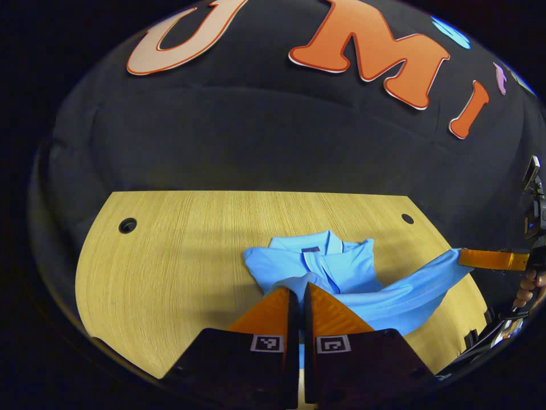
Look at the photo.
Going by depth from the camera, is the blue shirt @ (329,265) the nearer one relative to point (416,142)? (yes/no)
yes
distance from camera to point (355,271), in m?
around 0.326 metres
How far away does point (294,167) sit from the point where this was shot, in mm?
around 485 millimetres
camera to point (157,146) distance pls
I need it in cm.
around 37.7 centimetres
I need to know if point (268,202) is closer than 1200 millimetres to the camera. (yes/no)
yes
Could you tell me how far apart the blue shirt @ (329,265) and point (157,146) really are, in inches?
around 20.4 inches
